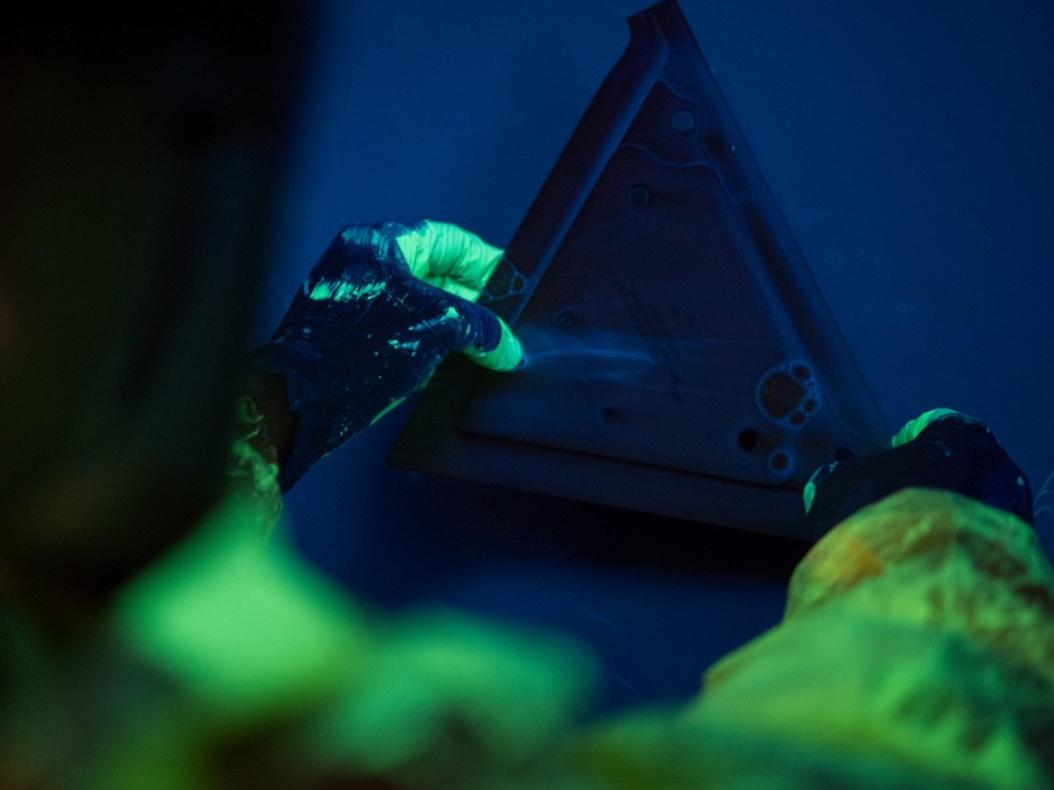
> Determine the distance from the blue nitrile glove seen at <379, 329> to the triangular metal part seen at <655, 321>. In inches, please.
6.8
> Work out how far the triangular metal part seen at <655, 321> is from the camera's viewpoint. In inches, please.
26.2
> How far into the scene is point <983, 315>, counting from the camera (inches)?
26.4
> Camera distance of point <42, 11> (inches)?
13.2
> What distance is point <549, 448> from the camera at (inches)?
26.3
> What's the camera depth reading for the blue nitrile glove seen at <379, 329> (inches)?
24.0
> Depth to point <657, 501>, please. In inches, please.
25.6
